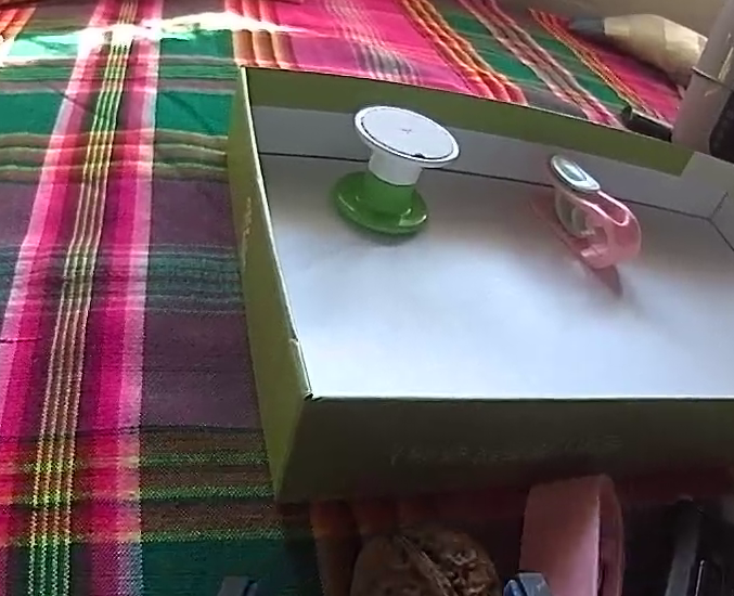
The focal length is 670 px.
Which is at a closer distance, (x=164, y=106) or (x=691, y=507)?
(x=691, y=507)

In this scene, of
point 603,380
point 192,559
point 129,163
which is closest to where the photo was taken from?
point 192,559

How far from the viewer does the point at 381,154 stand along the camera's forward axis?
0.200 m

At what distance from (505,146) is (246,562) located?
0.194 metres

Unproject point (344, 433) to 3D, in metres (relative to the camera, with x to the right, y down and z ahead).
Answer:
(-0.004, 0.025, 0.123)

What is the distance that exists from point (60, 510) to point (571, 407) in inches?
4.35

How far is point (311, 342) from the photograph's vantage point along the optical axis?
176 mm

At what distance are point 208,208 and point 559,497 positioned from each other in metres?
0.141

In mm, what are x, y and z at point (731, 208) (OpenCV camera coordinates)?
(180, -52, 298)

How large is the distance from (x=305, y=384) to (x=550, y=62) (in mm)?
407

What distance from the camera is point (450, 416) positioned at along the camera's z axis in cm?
12.6

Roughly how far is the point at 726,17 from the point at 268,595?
0.366m

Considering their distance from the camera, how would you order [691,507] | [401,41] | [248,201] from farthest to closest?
[401,41], [248,201], [691,507]

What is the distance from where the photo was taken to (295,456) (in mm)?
126

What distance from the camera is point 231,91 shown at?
278mm

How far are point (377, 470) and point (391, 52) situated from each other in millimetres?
290

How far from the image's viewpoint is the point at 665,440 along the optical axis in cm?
15.5

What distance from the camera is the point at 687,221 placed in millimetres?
302

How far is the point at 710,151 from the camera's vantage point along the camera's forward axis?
0.341 m

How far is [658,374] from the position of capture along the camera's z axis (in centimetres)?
20.8

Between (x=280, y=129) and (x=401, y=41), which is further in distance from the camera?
(x=401, y=41)

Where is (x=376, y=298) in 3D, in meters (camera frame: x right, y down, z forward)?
(0.003, 0.000, 0.196)

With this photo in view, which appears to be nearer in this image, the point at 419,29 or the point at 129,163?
the point at 129,163
